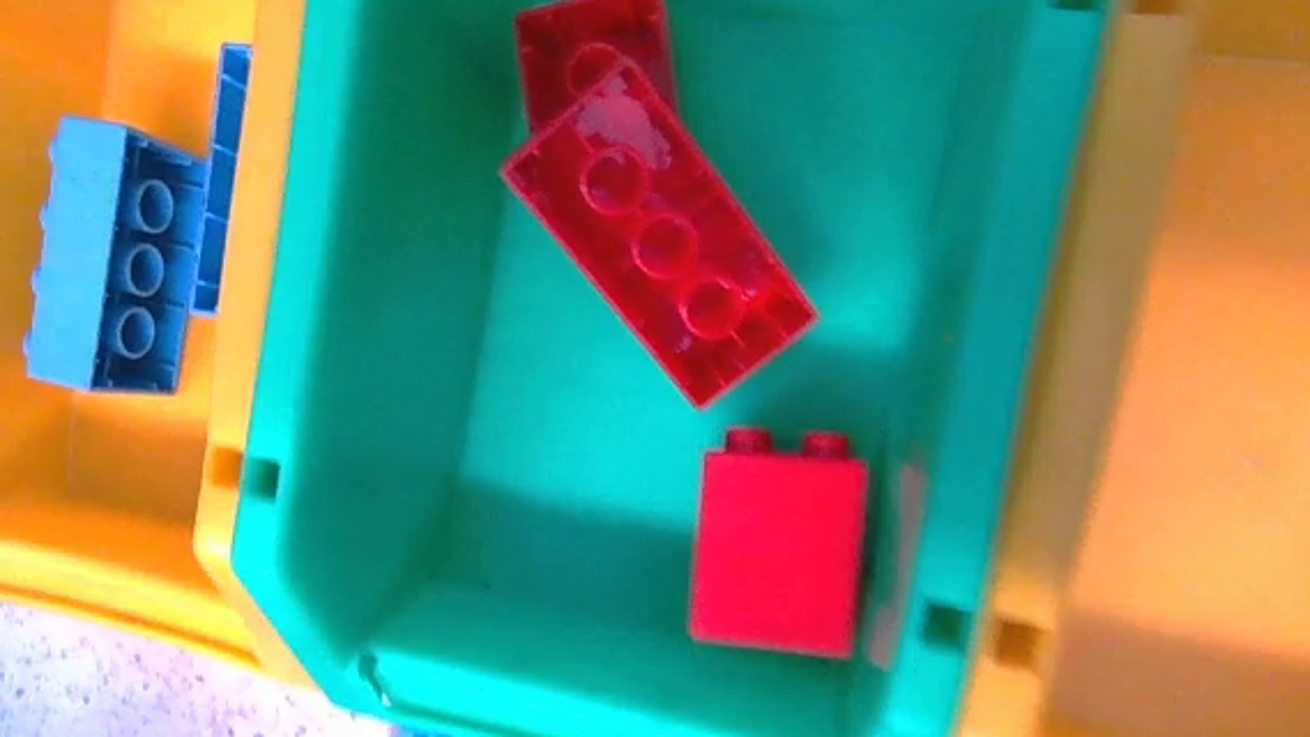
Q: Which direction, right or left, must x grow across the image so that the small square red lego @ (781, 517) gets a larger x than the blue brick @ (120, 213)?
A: right
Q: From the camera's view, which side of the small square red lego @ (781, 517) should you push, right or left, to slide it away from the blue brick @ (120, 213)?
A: left
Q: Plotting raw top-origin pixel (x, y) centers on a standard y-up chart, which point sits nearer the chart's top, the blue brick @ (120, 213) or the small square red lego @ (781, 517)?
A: the small square red lego
